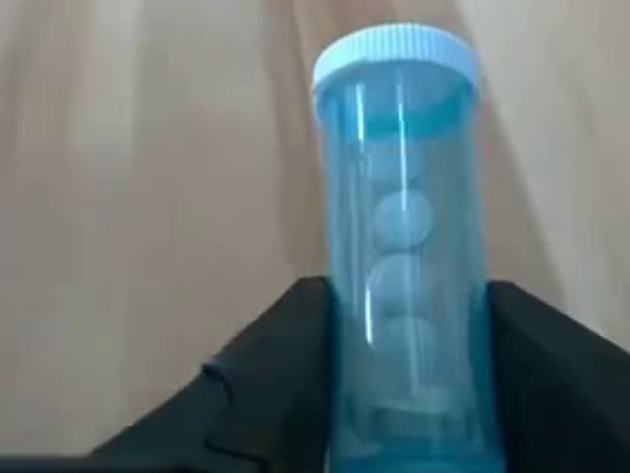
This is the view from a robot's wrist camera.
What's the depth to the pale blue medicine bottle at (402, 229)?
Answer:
About 10 centimetres.
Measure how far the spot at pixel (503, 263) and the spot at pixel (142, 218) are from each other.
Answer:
About 8 centimetres.
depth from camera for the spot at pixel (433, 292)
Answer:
About 10 centimetres.
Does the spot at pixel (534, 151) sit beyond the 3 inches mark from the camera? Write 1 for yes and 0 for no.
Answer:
1
